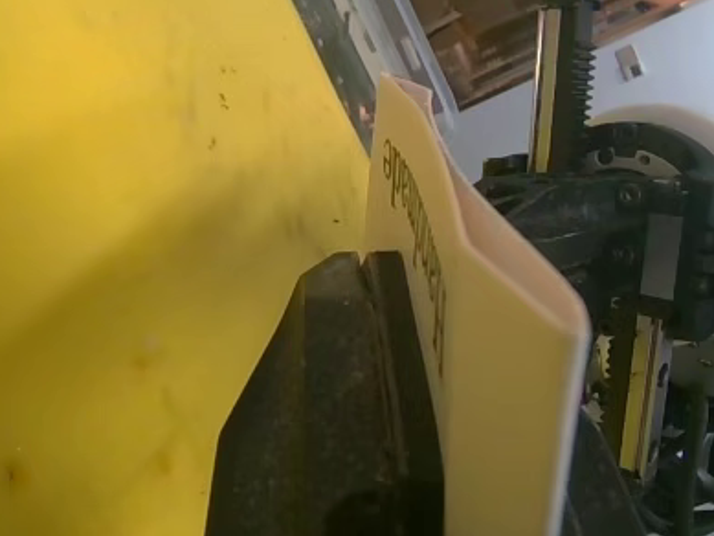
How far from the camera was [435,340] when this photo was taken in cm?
6.5

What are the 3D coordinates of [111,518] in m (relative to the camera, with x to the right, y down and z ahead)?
(-0.051, 0.051, 0.151)

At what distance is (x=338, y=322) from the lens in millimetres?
72

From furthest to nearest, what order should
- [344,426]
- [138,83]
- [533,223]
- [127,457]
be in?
[138,83] > [127,457] > [533,223] > [344,426]

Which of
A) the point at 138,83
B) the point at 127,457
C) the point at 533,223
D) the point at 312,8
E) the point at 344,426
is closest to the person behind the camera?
the point at 344,426

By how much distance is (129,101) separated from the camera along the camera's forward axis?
0.215 meters

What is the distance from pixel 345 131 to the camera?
1.385ft

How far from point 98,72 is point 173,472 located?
0.114 m

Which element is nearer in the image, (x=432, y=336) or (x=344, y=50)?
(x=432, y=336)

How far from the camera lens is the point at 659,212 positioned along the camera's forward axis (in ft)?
0.524

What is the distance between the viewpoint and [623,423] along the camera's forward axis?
0.582 ft

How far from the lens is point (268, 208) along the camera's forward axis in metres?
0.278

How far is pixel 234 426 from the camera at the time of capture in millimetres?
65

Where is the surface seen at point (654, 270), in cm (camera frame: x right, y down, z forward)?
(6.5, 0.0, 16.4)

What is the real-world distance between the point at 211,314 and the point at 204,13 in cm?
13.9

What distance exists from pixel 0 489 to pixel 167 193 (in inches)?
4.23

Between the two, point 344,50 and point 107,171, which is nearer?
point 107,171

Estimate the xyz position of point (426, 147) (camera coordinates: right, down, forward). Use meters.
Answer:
(0.007, -0.012, 0.072)

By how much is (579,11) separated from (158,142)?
0.127 meters

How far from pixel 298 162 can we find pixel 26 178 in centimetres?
17.2

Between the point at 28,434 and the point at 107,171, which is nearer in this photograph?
the point at 28,434

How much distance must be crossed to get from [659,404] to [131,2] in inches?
7.89

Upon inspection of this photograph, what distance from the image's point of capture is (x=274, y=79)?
0.337 meters
